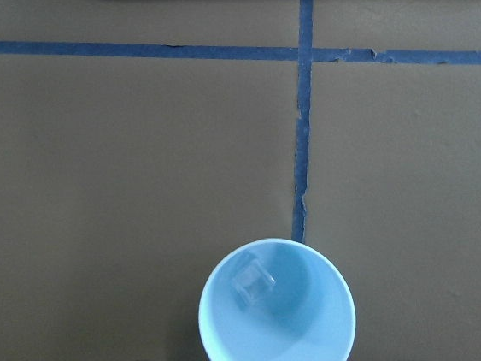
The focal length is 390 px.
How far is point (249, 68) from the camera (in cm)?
28.8
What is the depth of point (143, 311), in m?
0.280
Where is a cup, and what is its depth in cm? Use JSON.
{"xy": [277, 303], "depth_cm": 26.7}
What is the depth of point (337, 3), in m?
0.287
